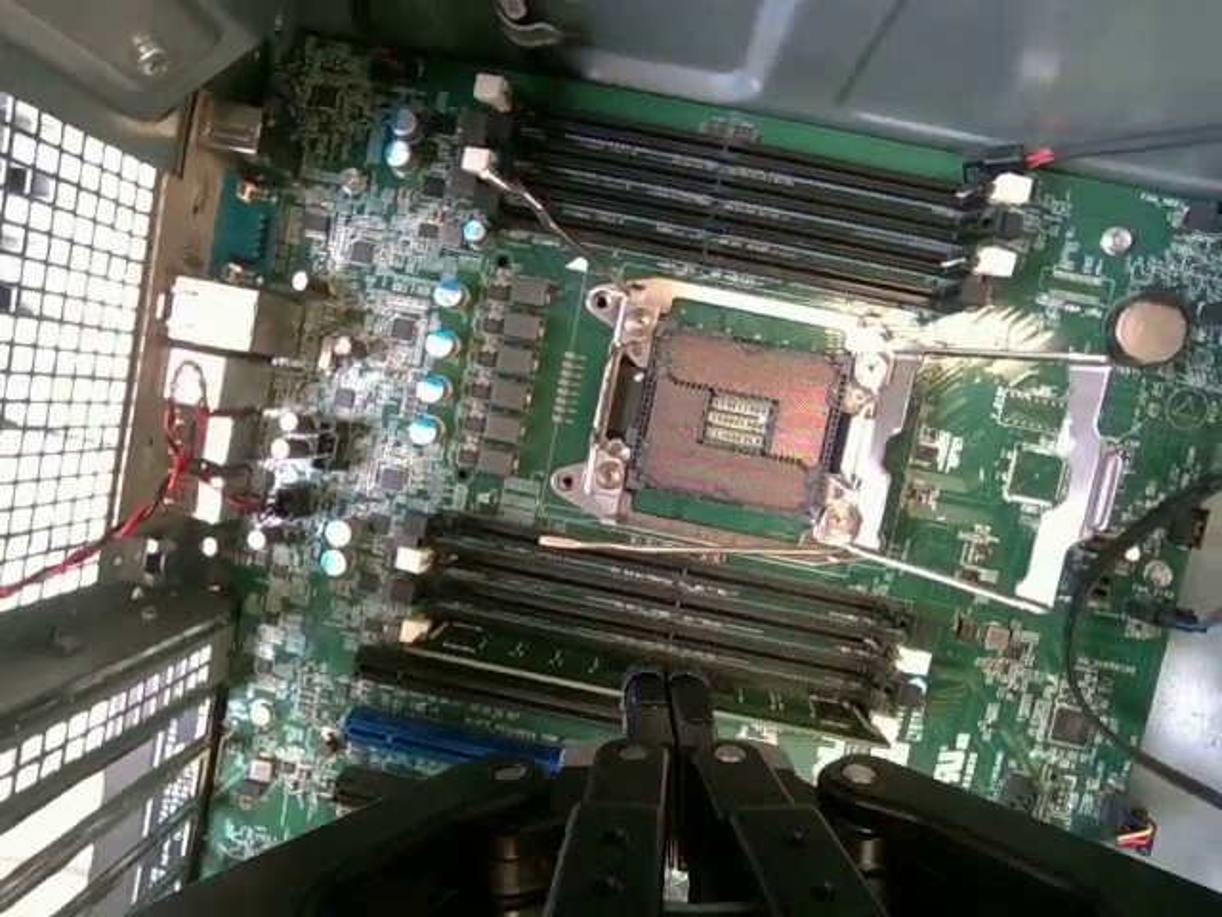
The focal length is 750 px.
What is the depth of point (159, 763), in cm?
21.5
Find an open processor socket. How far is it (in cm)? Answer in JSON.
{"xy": [737, 421], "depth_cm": 22.8}
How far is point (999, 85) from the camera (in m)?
0.182
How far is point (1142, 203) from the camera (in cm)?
21.9
